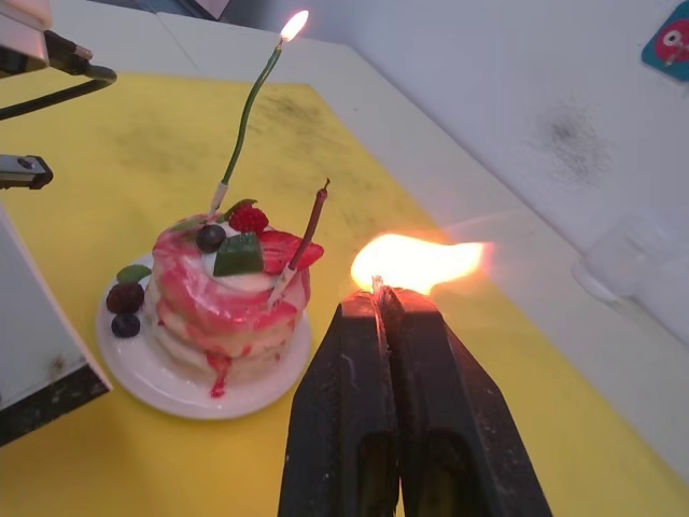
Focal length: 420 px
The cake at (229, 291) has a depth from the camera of 0.202 m.
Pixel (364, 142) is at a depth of 0.570 m.
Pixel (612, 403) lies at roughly 0.393 m from the camera.
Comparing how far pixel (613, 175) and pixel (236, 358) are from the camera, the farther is pixel (613, 175).
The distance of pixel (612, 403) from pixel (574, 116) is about 0.401 m.
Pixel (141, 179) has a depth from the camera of 0.338 m.
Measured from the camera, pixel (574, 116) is 0.593 m away.
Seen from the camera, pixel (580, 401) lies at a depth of 0.361 m.
